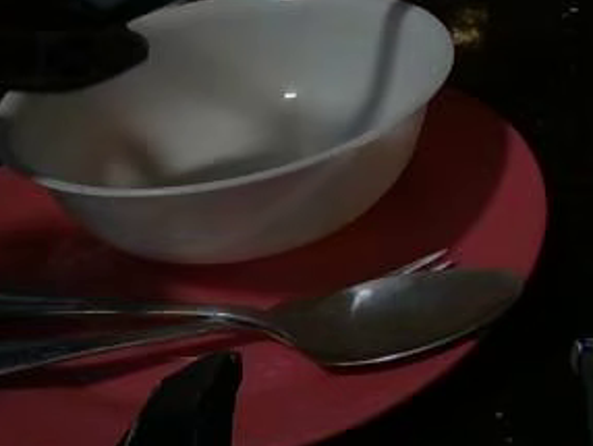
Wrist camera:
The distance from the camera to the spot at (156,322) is 10 inches.
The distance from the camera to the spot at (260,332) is 10 inches.
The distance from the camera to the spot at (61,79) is 10 inches.
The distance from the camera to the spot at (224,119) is 13 inches.
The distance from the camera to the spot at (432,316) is 9 inches.
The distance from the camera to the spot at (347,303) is 9 inches.
